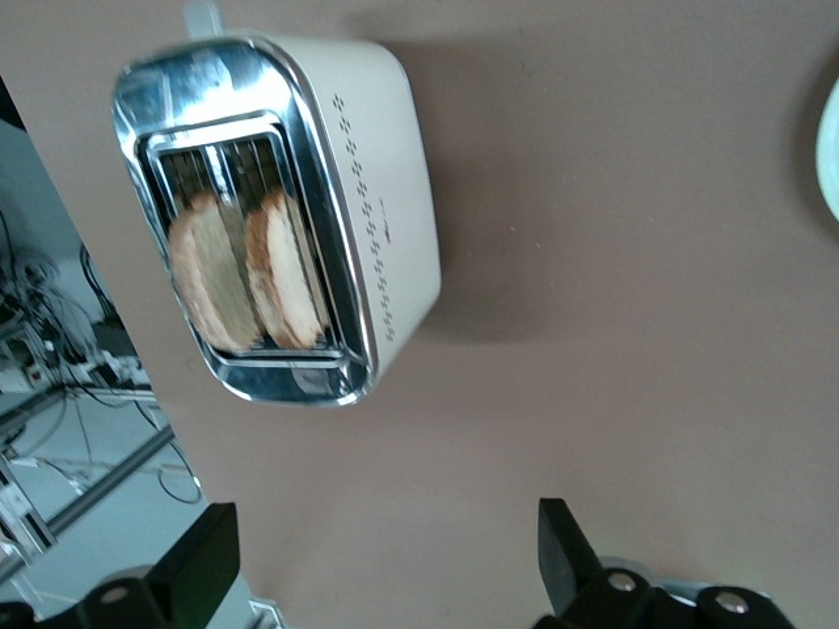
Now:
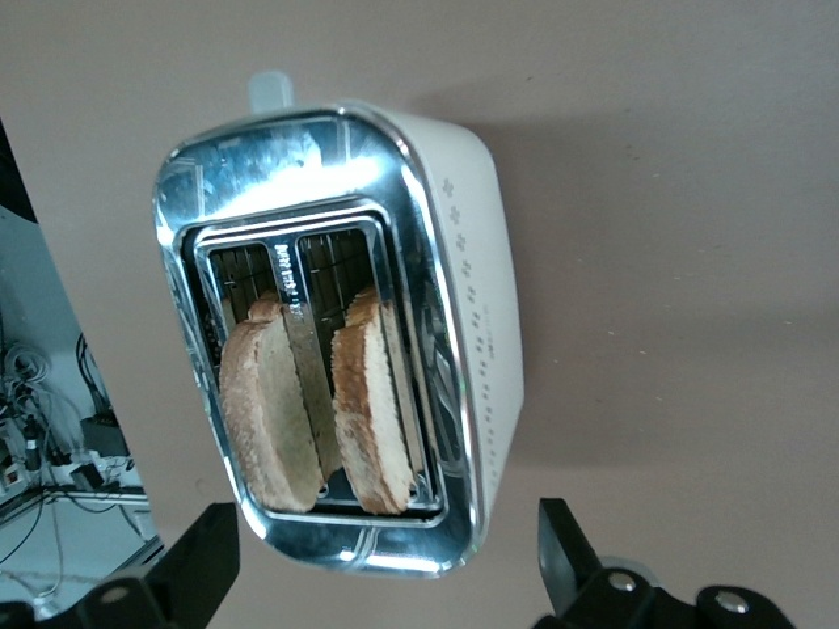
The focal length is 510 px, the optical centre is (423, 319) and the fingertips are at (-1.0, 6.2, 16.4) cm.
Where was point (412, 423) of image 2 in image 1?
[317, 287]
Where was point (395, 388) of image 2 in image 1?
[302, 260]
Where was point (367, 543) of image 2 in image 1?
[295, 381]
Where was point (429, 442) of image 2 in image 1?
[330, 301]
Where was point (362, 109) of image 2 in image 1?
[259, 39]
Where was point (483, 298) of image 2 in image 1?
[377, 193]
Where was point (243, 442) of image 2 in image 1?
[187, 295]
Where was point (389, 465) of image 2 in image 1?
[295, 313]
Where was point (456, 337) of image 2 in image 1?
[343, 220]
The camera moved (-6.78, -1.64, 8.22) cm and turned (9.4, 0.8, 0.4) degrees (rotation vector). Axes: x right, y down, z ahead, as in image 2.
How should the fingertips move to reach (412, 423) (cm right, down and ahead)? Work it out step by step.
Same point in image 1: (317, 287)
Lens distortion: small
With the camera's turn undone = (317, 287) rotated by (-9.4, -0.8, -0.4) degrees = (309, 372)
Parallax in x = 309 - 412 = -103 px
Pixels from centre = 309 - 423 = -114 px
Depth = (focal length * move right - pixels from centre * move ahead) / parallax = (510 * (-6.78) - (-114) * 8.22) / (-103) = (-3457.8 - (-937.08)) / (-103) = -2520.72 / (-103) = 24.5 cm
Right of the camera = (x - centre x) * depth / focal length = (412 - 423) * 24.5 / 510 = -0.5 cm
Down from the camera = (y - centre y) * depth / focal length = (423 - 319) * 24.5 / 510 = 5.0 cm
Offset = (right, down, depth) - fingertips = (-0.5, 5.0, 24.5) - (-1.0, 6.2, 16.4) = (0.5, -1.2, 8.1) cm
Is that point where the fingertips would close? no
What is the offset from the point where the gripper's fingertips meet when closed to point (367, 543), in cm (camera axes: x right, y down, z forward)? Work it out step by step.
Same point in image 1: (295, 381)
Lens distortion: small
With the camera's turn undone = (295, 381) rotated by (-9.4, -0.8, -0.4) degrees = (284, 470)
Parallax in x = 284 - 367 = -83 px
Pixels from centre = 284 - 423 = -139 px
Depth = (focal length * move right - pixels from centre * move ahead) / parallax = (510 * (-6.78) - (-139) * 8.22) / (-83) = (-3457.8 - (-1142.58)) / (-83) = -2315.22 / (-83) = 27.9 cm
Right of the camera = (x - centre x) * depth / focal length = (367 - 423) * 27.9 / 510 = -3.1 cm
Down from the camera = (y - centre y) * depth / focal length = (543 - 319) * 27.9 / 510 = 12.3 cm
Offset = (right, down, depth) - fingertips = (-3.1, 12.3, 27.9) - (-1.0, 6.2, 16.4) = (-2.1, 6.1, 11.5) cm
Is that point where the fingertips would close? no
